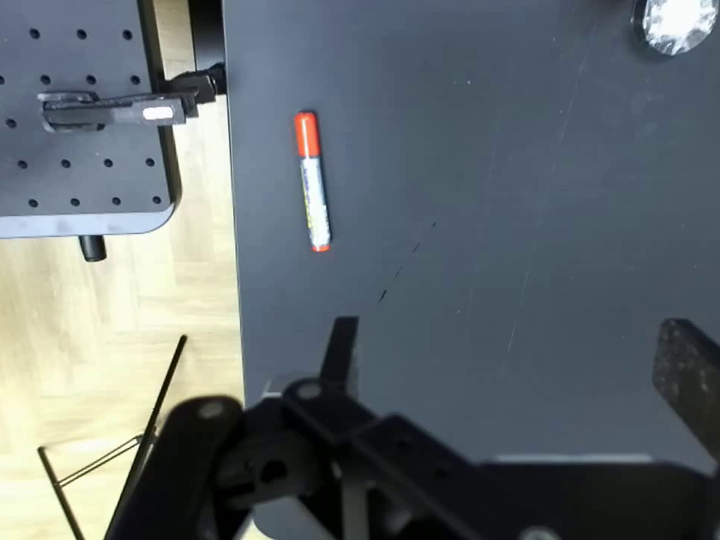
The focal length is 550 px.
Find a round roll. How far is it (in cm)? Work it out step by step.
Position in the image: (678, 25)
Edges: (634, 28), (712, 28)
Span in the image = 712 - 634 = 78 px
Real span ≈ 6.9 cm
Distance = focal length × real span / span in the image = 550 × 6.9 / 78 = 48.7 cm
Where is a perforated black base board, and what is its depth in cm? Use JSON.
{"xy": [39, 142], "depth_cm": 40.6}
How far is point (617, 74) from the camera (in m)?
0.525
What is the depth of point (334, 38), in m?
0.474
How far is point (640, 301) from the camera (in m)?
0.641
